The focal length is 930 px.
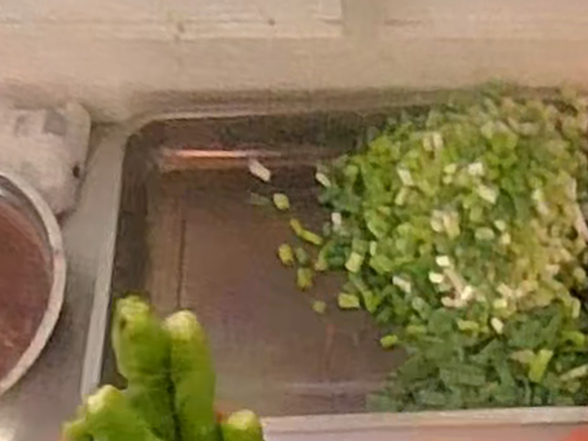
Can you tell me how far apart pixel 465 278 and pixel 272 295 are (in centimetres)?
15.2

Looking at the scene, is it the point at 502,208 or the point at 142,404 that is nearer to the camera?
the point at 142,404

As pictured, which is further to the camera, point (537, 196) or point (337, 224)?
point (337, 224)

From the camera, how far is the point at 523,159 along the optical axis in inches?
27.07

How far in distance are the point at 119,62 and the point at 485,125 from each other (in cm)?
29.4

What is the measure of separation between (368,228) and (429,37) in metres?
0.150

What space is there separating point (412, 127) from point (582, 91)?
14.3cm

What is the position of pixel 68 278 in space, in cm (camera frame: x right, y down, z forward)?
(-16.7, 4.4, 70.0)

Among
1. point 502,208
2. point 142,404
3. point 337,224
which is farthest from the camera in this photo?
point 337,224

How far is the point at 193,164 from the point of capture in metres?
0.808

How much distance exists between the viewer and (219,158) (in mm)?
813

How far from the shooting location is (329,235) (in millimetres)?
751

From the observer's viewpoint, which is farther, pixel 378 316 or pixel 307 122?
pixel 307 122

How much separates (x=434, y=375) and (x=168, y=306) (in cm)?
21.5

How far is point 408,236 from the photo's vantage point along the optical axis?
0.707 metres

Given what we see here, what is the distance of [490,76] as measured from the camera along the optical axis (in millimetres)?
757

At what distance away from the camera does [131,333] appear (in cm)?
32.8

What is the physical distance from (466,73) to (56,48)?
32.4cm

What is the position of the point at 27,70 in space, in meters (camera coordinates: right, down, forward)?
(-0.215, -0.119, 0.785)

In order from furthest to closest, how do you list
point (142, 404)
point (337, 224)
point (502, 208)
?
point (337, 224)
point (502, 208)
point (142, 404)

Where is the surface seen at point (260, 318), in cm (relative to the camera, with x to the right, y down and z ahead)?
(-2.6, 7.7, 72.3)

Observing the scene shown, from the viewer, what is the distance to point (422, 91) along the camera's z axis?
76.6 cm

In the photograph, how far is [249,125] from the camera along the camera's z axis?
0.807 meters
